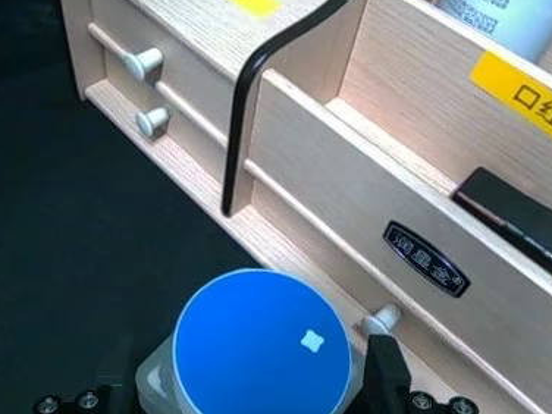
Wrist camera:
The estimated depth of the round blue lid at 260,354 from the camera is 18 centimetres.
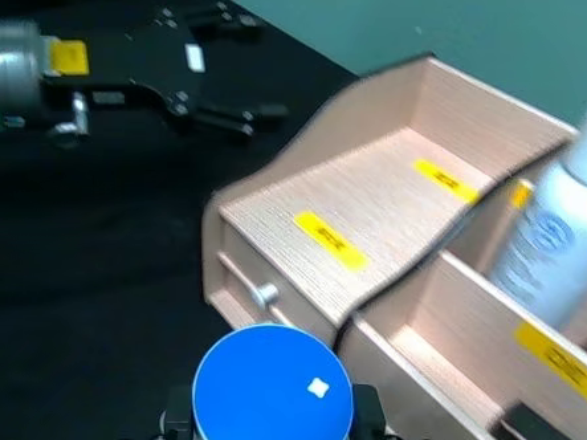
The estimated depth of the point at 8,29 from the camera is 29 centimetres.
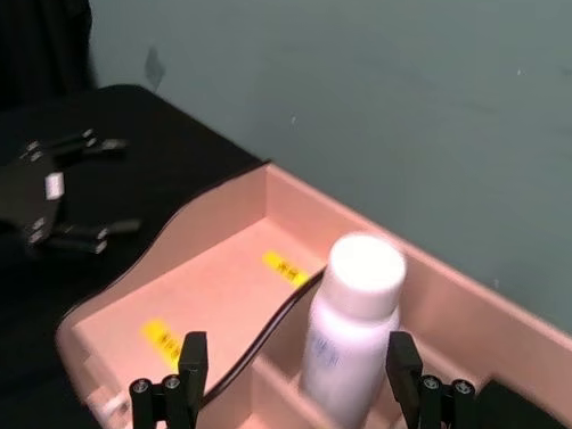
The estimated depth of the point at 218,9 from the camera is 58 centimetres.
